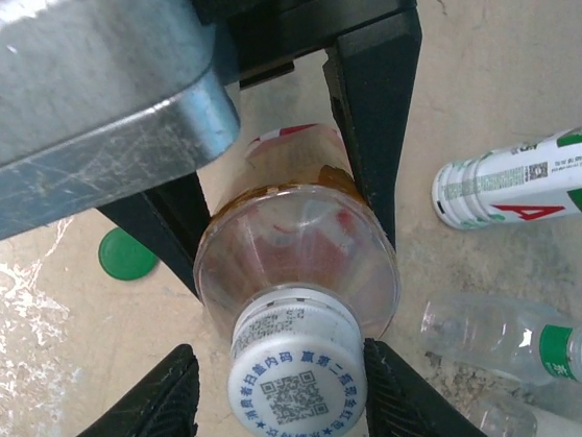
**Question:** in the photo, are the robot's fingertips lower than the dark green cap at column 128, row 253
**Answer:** yes

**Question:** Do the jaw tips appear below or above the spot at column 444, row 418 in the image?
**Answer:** above

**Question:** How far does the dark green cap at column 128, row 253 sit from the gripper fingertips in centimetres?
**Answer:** 22.6

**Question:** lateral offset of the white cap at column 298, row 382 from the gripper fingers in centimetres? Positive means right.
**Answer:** 0.4

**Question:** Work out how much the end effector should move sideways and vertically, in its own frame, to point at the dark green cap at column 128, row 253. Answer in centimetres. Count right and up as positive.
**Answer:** -10.9, -8.2

